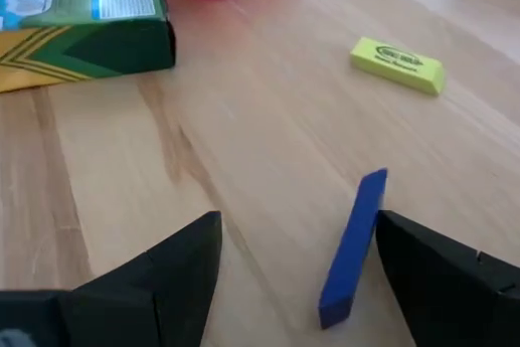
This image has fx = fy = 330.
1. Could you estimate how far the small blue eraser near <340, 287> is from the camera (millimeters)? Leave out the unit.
87
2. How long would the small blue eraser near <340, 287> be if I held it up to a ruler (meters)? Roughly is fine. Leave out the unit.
0.05
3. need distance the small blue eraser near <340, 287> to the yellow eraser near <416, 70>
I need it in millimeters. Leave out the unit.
124
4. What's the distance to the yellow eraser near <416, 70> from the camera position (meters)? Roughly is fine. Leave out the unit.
0.16
